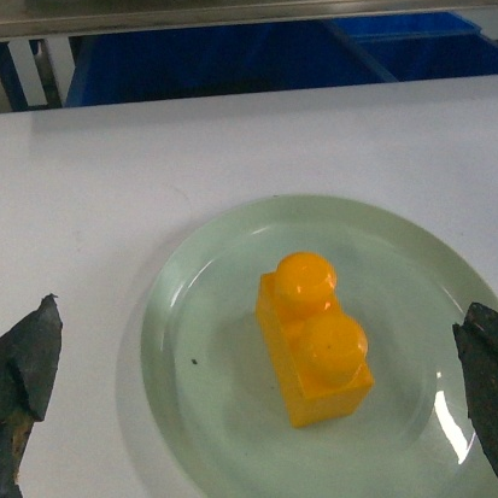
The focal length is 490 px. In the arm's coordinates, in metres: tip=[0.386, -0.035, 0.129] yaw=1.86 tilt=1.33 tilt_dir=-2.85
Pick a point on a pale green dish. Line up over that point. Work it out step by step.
Pale green dish: pixel (204, 403)
Spot straight below the gripper: below the picture
Offset right in the picture ≈ -0.017 m
Offset up in the picture ≈ 0.048 m
Picture right, in the arm's axes = (cos(yaw), sin(yaw)) = (cos(1.86), sin(1.86)) = (-0.285, 0.958)
Picture up, in the arm's axes = (-sin(yaw), cos(yaw)) = (-0.958, -0.285)
Move = offset right × picture right + offset up × picture up = -0.017 × (-0.285, 0.958) + 0.048 × (-0.958, -0.285) = (-0.041, -0.030) m
Target = tip + move = (0.386, -0.035) + (-0.041, -0.030) = (0.345, -0.065) m
Length of the move = √((-0.041)² + (-0.030)²) = 0.051 m
Lined up before moving (within 0.02 m)? 0.051 ≥ 0.02, so no
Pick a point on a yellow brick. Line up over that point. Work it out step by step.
Yellow brick: pixel (315, 338)
Spot straight below the gripper: below the picture
Offset right in the picture ≈ 0.029 m
Offset up in the picture ≈ 0.048 m
Picture right, in the arm's axes = (cos(yaw), sin(yaw)) = (cos(1.86), sin(1.86)) = (-0.285, 0.958)
Picture up, in the arm's axes = (-sin(yaw), cos(yaw)) = (-0.958, -0.285)
Move = offset right × picture right + offset up × picture up = 0.029 × (-0.285, 0.958) + 0.048 × (-0.958, -0.285) = (-0.054, 0.014) m
Target = tip + move = (0.386, -0.035) + (-0.054, 0.014) = (0.332, -0.021) m
Length of the move = √((-0.054)² + 0.014²) = 0.056 m
Lined up before moving (within 0.02 m)? 0.056 ≥ 0.02, so no
